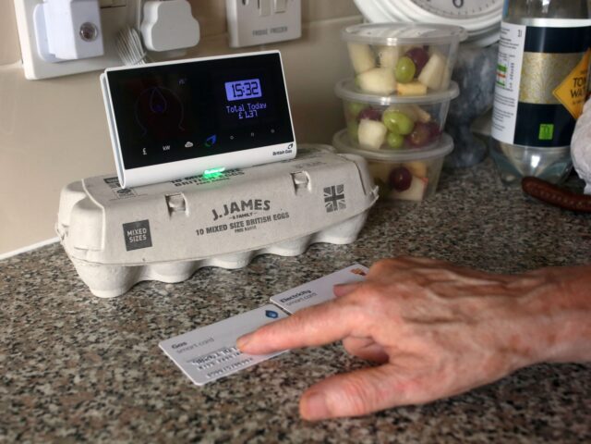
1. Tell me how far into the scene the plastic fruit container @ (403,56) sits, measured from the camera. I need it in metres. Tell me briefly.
The plastic fruit container @ (403,56) lies at roughly 0.98 m from the camera.
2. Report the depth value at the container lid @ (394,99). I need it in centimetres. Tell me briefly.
From where the picture was taken, the container lid @ (394,99) is about 99 cm away.
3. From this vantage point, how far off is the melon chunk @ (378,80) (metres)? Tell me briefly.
From the lens, the melon chunk @ (378,80) is about 0.99 m away.
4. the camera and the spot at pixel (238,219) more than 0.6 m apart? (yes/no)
Yes
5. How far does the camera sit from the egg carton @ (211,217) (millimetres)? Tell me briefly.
The depth of the egg carton @ (211,217) is 851 mm.
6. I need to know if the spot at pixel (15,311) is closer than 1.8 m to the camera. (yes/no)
Yes
